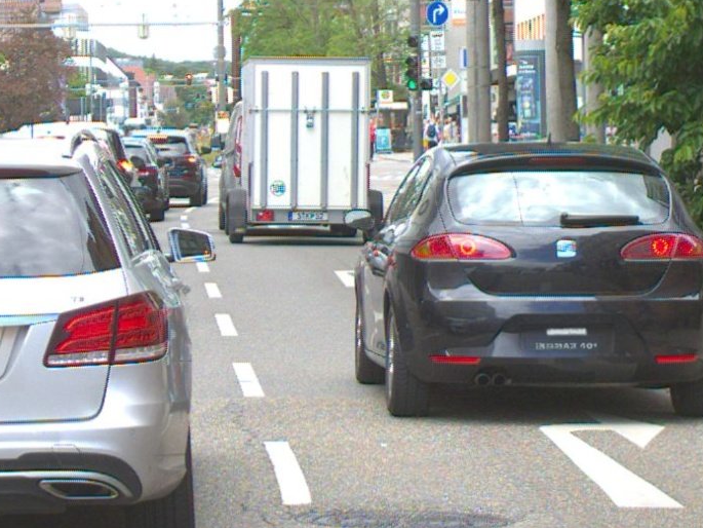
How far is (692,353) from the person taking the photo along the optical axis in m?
17.6

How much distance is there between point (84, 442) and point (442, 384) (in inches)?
267

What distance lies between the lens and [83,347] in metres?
11.3

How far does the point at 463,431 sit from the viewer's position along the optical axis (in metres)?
17.8

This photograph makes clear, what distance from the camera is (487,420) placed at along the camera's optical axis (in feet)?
59.7

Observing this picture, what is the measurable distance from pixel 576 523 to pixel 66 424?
2.82 m

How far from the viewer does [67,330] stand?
11498 millimetres

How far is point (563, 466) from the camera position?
15.7 m

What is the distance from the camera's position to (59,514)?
1151 centimetres

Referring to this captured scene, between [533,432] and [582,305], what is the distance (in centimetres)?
70

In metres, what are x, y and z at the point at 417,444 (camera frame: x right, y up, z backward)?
(0.31, -0.86, -16.85)

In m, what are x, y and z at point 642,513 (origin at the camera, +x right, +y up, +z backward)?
(1.15, -0.98, -14.05)

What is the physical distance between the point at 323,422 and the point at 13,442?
6.78m

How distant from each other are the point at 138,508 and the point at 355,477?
375 centimetres

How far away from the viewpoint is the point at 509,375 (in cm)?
1742

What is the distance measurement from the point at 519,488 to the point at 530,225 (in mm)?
3188

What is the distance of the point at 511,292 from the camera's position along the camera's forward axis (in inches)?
692

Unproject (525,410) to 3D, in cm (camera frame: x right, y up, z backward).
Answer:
(94, -78, -1893)
